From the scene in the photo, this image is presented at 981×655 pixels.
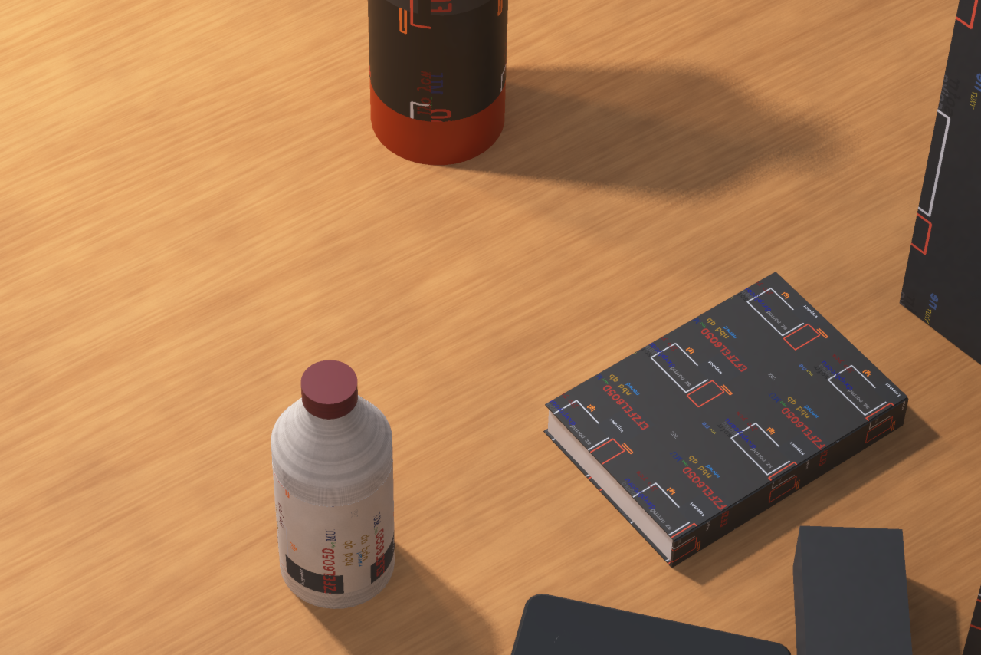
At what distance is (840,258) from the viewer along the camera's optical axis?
1747 millimetres

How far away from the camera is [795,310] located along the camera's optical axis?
1.69 m

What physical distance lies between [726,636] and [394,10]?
0.44 metres

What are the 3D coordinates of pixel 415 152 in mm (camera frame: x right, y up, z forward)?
(-48, 113, 1787)

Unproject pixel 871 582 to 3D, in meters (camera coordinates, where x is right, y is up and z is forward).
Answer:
(0.211, -0.141, 1.539)

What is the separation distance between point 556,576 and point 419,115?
1.102ft

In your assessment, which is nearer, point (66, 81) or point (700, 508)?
point (700, 508)

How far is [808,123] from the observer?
182.3cm

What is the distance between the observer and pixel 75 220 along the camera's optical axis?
175.8 cm

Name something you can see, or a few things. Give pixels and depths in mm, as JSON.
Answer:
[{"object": "bottle", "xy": [333, 491], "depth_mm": 1486}]

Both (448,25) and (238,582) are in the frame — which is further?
(448,25)

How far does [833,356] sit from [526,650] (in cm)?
27.3

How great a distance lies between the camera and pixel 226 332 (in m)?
1.70

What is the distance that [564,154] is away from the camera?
1802 mm

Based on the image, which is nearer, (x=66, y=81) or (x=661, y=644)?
(x=661, y=644)

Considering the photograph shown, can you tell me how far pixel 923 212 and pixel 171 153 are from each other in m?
0.49

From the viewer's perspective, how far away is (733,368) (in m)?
1.66

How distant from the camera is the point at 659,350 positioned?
5.454ft
